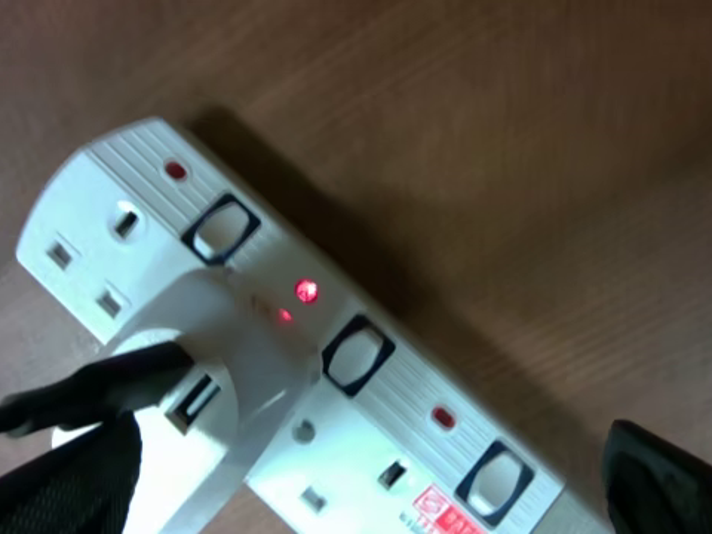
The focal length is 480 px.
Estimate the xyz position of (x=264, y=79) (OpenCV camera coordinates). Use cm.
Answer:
(-3.0, -6.2, 16.1)

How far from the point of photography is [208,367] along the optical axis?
0.363ft

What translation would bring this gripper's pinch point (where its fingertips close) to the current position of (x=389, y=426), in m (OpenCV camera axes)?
(0.007, 0.012, 0.045)

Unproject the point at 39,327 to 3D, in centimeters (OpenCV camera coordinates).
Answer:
(-12.5, 2.4, 19.2)

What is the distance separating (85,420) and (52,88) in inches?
5.62

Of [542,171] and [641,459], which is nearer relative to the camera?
[641,459]

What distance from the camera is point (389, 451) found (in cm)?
14.0

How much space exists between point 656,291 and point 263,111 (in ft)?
0.449

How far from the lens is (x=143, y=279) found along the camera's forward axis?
0.146m

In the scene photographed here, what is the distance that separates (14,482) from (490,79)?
146 mm

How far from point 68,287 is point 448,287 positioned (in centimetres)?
11.9

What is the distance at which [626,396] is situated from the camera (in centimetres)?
14.6

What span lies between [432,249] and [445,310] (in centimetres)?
2.0

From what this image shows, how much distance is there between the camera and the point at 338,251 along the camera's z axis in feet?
0.530

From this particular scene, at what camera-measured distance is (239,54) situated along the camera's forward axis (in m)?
0.161

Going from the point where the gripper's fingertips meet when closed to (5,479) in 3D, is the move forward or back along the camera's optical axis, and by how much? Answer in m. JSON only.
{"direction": "back", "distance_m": 0.027}

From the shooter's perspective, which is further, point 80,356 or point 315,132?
point 80,356

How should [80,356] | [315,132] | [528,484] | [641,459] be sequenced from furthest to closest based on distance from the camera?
1. [80,356]
2. [315,132]
3. [528,484]
4. [641,459]

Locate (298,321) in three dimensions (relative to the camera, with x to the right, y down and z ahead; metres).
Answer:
(-0.017, 0.016, 0.141)

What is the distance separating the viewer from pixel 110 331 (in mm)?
148

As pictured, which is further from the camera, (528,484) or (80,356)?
(80,356)

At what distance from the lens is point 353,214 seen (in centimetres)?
15.9

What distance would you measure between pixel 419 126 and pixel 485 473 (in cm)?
10.7

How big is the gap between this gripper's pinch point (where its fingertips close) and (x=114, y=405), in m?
0.051

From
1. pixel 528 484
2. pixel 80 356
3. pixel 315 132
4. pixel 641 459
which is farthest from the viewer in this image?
pixel 80 356

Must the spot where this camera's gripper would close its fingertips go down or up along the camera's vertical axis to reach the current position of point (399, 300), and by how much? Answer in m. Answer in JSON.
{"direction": "up", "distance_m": 0.024}

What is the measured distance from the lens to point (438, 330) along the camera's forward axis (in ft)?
0.515
